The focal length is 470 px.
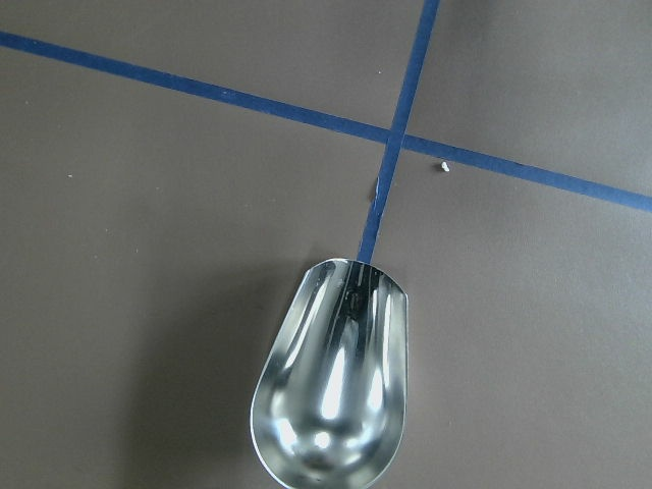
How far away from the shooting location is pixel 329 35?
329 millimetres

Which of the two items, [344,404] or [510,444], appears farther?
[510,444]

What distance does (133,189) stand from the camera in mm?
332

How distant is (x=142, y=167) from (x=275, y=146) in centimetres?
9.5

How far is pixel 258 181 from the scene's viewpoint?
332 millimetres

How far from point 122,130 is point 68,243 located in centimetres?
8.9

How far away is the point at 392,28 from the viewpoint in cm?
32.9

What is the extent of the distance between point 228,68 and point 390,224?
15.7 cm

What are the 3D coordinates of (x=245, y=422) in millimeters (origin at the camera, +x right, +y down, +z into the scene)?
(-59, 128, 337)

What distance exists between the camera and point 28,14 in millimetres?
327

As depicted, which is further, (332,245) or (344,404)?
(332,245)

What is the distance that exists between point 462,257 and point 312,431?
15.8 cm

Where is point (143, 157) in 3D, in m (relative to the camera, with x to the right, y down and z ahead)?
(-0.129, -0.060, 0.331)

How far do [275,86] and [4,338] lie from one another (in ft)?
0.86

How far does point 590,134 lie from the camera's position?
33.2cm

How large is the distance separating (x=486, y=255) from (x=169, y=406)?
251 millimetres

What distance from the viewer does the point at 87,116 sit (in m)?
0.33

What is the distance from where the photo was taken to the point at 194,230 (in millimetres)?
333

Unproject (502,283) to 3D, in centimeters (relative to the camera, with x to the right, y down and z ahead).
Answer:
(12.5, 2.9, 33.6)

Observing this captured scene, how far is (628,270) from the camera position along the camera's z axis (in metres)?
0.34

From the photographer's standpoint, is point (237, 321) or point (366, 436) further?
point (237, 321)
